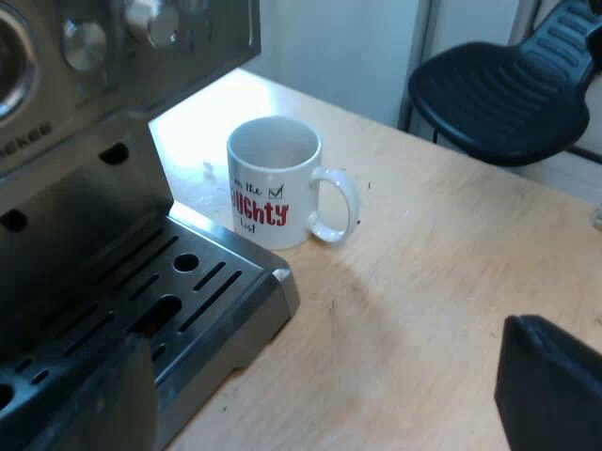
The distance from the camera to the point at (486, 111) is 1044 millimeters.
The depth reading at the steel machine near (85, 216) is 401 millimeters.
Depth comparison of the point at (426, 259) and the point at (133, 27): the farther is the point at (426, 259).
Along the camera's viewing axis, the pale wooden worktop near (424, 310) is 477 millimeters out.
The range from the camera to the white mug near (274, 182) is 459 millimeters.
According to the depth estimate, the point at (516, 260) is 522 millimeters from the camera.
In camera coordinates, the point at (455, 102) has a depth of 1062 millimeters.
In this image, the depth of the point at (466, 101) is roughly 1065 millimeters.
